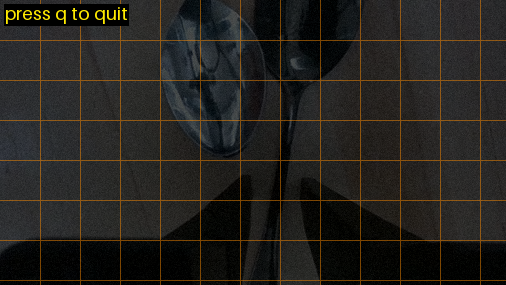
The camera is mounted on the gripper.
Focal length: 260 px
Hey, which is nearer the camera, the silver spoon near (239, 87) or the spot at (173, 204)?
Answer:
the silver spoon near (239, 87)
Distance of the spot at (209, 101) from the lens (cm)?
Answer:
8.7 centimetres
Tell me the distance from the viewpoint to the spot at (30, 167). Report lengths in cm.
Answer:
10.7 centimetres
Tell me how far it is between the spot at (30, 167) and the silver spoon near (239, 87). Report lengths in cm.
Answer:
9.6 centimetres
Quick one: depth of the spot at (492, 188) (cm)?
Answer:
11.2 centimetres
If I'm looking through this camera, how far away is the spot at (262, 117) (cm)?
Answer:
10.6 centimetres
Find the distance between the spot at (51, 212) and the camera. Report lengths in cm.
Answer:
11.0 centimetres
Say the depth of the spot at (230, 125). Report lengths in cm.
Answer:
8.9 centimetres
